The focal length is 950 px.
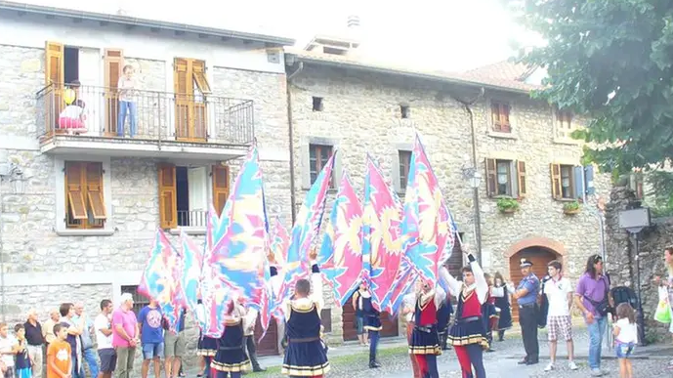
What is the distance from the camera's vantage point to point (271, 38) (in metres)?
24.0

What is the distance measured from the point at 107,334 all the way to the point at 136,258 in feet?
18.0

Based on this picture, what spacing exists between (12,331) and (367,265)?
9.39 meters

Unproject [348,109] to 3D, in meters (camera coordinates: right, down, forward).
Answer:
(0.32, -2.16, 25.91)

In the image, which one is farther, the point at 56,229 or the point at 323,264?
the point at 56,229

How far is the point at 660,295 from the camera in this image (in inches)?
601

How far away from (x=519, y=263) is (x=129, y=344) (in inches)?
639

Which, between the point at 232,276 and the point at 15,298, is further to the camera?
the point at 15,298

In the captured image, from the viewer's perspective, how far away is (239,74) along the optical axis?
2380 centimetres

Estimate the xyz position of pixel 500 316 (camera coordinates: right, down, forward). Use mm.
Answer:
(3694, 2881, 21330)

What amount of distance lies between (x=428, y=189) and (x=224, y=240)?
9.23ft

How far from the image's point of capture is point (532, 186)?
1195 inches

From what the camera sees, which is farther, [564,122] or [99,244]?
[564,122]

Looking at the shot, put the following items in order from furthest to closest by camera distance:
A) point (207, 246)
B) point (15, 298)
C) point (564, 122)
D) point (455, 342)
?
point (564, 122), point (15, 298), point (207, 246), point (455, 342)

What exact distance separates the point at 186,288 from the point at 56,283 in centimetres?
561

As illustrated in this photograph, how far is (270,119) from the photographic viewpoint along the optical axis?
79.2ft

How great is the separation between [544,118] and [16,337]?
19630 mm

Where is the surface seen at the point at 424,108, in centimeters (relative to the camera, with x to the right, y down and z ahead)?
(257, -234, 2766)

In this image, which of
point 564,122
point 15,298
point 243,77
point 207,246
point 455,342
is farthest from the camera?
point 564,122

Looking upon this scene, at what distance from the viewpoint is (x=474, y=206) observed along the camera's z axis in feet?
93.2

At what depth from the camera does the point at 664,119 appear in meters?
10.3

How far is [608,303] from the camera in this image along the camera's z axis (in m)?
13.6

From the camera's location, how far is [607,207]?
754 inches
